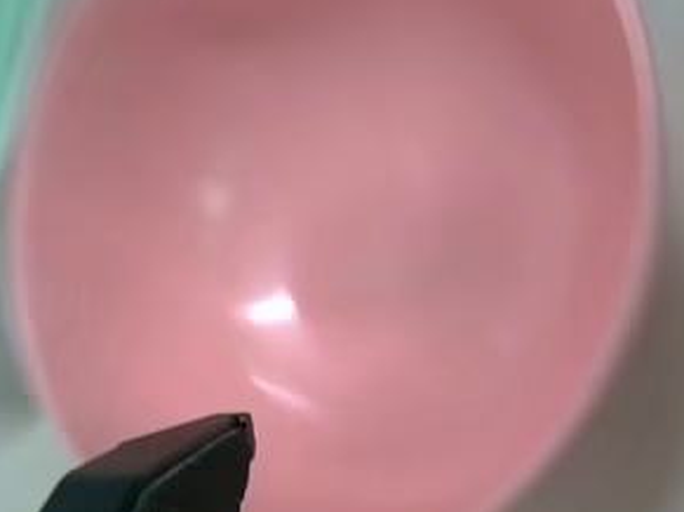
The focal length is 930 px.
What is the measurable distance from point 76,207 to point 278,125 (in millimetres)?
47

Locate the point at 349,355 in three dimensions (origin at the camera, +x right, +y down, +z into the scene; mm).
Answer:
(2, 22, 205)

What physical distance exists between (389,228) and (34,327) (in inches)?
3.01

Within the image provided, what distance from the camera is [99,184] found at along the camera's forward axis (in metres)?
0.216

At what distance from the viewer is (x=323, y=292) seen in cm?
21.0

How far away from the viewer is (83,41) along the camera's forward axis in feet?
0.683

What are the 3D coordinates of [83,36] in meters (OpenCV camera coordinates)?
(-0.053, -0.045, 0.208)

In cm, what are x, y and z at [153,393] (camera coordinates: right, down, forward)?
(-4.0, 3.0, 20.7)

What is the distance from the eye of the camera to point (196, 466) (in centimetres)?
8.4

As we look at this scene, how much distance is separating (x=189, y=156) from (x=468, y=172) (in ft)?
0.215

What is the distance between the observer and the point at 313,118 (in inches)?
8.42

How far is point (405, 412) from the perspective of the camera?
0.641 feet

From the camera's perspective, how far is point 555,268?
0.181 m

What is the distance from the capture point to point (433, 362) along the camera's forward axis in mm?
195

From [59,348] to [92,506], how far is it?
0.444ft

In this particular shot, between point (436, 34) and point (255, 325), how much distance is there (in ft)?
0.247

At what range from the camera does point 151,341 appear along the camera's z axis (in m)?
0.212

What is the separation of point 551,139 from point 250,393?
8.6 cm
